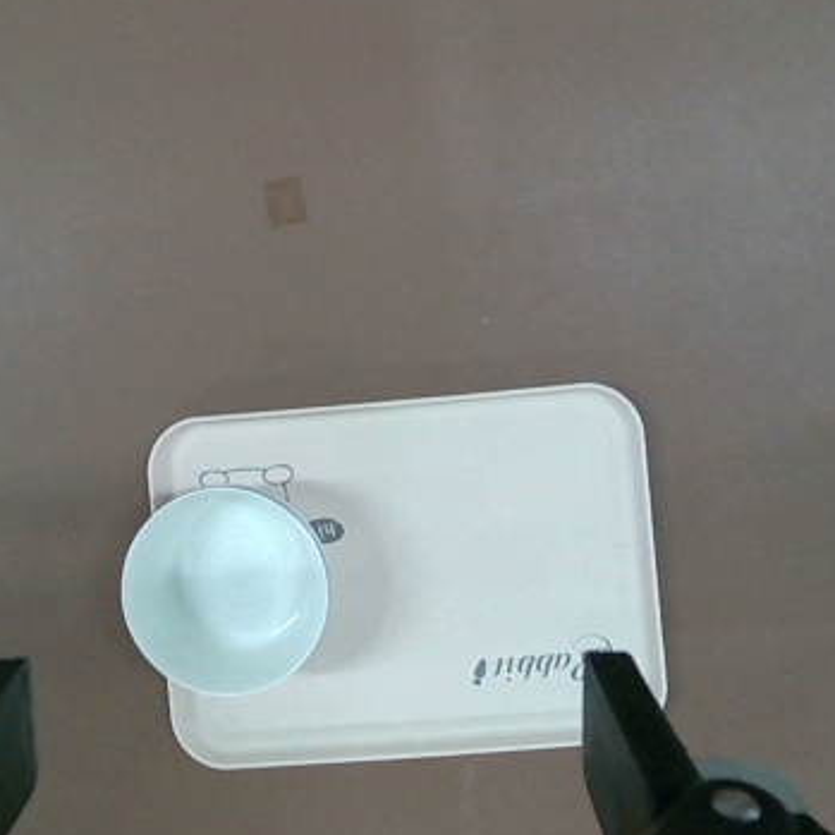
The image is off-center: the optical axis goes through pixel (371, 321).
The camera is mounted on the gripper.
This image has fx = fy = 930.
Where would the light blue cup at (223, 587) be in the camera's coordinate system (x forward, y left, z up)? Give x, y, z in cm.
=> (56.8, 9.0, -16.3)
